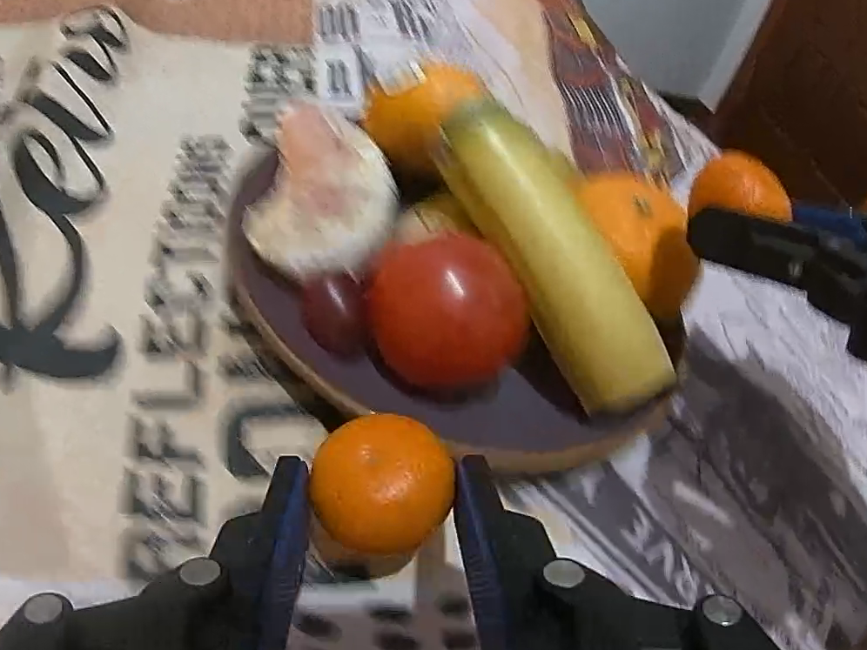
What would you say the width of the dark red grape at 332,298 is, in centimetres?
2.0 centimetres.
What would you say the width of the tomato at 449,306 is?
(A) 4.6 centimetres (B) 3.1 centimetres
(A)
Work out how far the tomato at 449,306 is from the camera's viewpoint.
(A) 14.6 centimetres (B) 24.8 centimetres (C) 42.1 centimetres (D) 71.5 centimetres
(A)
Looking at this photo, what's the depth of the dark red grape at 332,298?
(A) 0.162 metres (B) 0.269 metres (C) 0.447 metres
(A)
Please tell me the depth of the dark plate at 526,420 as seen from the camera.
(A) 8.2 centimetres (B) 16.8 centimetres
(B)
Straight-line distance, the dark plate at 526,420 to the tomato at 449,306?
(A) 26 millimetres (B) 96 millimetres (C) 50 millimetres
(C)
